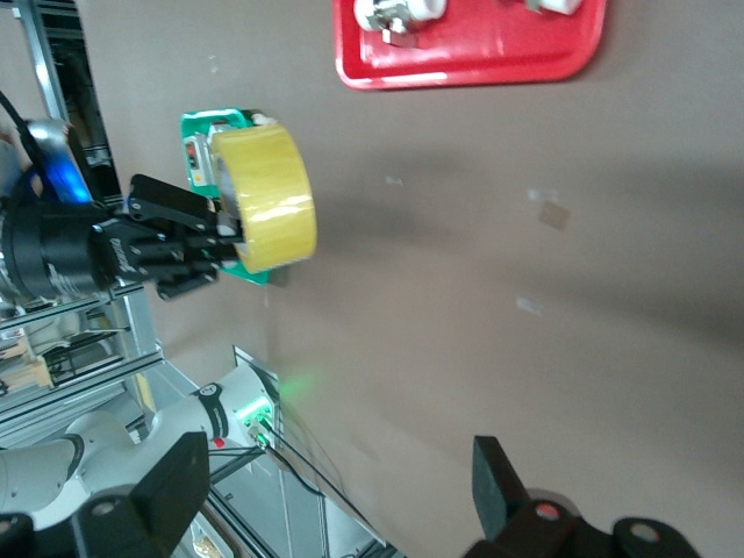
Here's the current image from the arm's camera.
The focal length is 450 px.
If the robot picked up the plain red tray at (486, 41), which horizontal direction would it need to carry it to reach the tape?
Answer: left
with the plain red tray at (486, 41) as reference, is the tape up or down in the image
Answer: down
